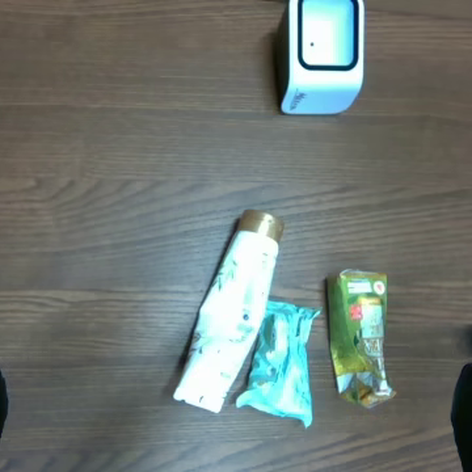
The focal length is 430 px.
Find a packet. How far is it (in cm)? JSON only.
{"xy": [277, 393], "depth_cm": 42.5}
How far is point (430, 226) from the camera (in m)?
0.529
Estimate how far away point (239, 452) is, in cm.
44.2
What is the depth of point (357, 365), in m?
0.445
